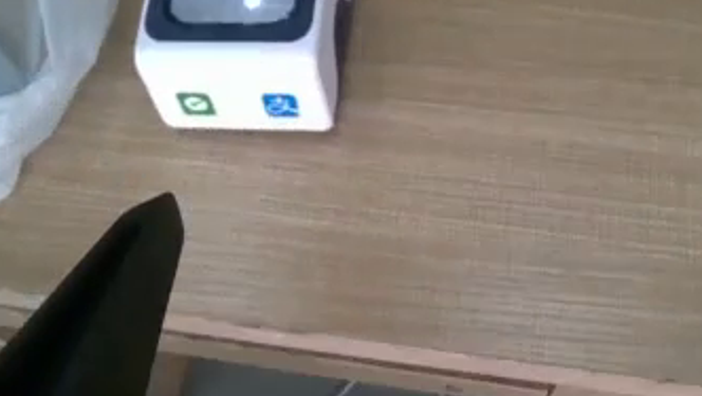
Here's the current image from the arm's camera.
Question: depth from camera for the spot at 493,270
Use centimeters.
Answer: 34.4 cm from the camera.

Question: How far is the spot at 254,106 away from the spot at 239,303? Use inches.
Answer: I'd say 4.1 in.

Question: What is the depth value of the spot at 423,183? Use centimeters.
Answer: I'd estimate 36.9 cm.

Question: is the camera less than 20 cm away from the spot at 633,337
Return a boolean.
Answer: false

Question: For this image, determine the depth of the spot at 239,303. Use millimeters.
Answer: Its depth is about 354 mm.

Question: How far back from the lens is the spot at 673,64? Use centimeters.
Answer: Looks like 38.2 cm.

